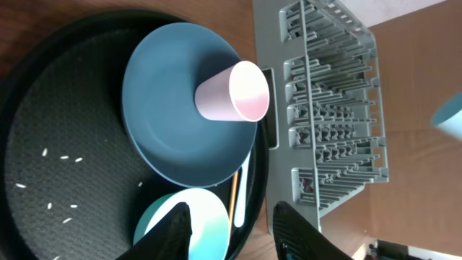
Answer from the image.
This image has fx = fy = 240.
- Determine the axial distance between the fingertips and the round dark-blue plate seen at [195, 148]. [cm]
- 21.6 centimeters.
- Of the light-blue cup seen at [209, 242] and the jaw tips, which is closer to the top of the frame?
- The jaw tips.
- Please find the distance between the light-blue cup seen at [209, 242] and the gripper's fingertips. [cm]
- 24.5 centimeters.
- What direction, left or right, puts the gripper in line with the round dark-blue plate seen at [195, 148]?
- Left.
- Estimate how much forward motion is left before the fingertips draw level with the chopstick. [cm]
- 21.5 centimeters.
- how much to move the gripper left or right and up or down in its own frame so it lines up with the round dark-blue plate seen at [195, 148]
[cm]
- 5.3 centimeters to the left; 9.7 centimeters down.
